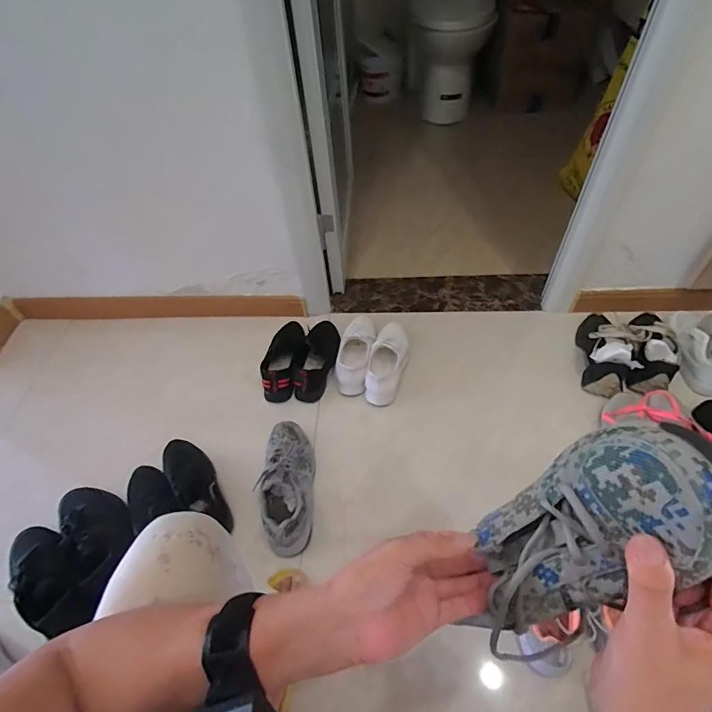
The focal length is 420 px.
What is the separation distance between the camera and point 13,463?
3.556ft

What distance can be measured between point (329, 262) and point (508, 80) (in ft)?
5.386

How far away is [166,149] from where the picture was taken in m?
0.773

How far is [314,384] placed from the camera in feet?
3.406

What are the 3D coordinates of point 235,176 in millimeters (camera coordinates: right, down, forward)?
(-262, -392, 909)

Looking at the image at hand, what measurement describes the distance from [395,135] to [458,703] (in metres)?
2.184

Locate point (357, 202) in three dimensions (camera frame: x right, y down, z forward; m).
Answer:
(0.007, -0.640, 1.744)

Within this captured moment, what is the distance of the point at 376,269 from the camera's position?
138.5cm

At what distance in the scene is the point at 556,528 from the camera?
292 mm

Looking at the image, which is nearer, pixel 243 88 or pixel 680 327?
pixel 243 88

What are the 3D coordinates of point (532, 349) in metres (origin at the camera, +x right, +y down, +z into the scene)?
(0.481, -0.018, 1.133)

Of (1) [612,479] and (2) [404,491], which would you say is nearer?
(1) [612,479]

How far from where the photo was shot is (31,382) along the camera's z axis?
1.177 metres

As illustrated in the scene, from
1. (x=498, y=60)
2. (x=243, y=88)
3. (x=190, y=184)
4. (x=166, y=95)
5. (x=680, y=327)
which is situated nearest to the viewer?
(x=166, y=95)

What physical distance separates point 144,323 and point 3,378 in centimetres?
40.1

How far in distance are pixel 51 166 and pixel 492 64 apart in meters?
2.099

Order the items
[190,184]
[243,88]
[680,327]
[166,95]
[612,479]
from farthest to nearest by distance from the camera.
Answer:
[680,327]
[190,184]
[243,88]
[166,95]
[612,479]

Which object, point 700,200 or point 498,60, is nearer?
point 700,200

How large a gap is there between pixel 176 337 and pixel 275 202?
53.4cm

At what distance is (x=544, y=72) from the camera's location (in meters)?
2.110

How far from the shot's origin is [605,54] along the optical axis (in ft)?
7.011

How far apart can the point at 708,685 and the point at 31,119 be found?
0.846m

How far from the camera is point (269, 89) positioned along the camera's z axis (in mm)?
767
